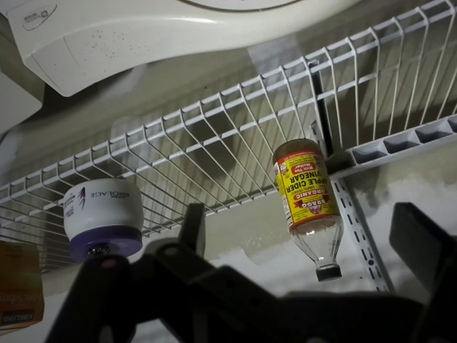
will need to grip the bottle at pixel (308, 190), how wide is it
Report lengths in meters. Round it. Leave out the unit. 0.07
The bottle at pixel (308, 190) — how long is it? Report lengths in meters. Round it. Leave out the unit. 0.19
